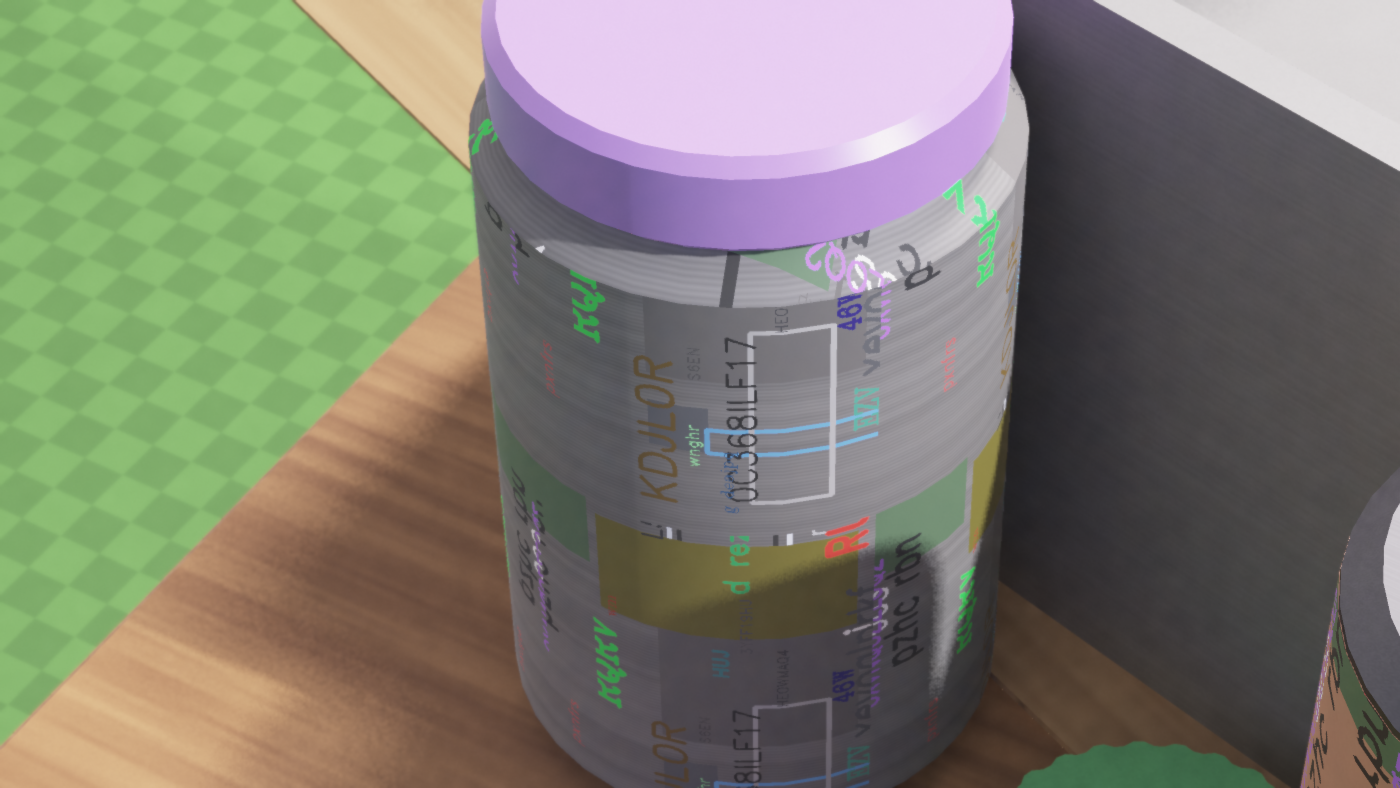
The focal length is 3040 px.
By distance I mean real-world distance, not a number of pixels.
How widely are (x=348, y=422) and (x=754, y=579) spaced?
0.130m

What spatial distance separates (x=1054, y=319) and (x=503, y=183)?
9.3 centimetres

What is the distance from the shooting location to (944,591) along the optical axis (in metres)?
0.426

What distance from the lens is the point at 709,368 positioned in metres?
0.382

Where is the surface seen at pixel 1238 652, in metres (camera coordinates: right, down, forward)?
(0.079, 0.038, 0.446)

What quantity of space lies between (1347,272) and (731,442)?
0.082m

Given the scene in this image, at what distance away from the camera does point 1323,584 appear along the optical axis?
1.389ft

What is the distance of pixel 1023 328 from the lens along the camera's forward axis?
0.447 metres

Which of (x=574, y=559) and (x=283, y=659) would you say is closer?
(x=574, y=559)

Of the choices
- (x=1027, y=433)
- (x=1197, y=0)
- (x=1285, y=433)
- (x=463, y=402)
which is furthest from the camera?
(x=1197, y=0)

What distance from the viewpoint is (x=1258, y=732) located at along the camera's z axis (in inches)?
17.82

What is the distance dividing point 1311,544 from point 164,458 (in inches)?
58.17

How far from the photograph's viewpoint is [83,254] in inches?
77.97

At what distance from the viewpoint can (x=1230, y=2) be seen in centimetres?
59.4

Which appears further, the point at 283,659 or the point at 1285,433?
the point at 283,659

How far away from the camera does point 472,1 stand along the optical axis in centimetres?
60.2

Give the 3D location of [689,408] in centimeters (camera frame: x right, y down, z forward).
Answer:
(-0.1, 0.2, 38.7)

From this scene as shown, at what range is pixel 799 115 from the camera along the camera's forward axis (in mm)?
370

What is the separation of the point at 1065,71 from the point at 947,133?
0.144 feet

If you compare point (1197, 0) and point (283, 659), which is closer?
point (283, 659)

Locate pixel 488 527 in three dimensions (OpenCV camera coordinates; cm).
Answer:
(-3.5, 2.2, 49.8)

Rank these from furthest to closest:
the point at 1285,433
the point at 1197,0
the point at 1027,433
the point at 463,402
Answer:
1. the point at 1197,0
2. the point at 463,402
3. the point at 1027,433
4. the point at 1285,433

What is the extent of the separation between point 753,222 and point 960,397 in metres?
0.048
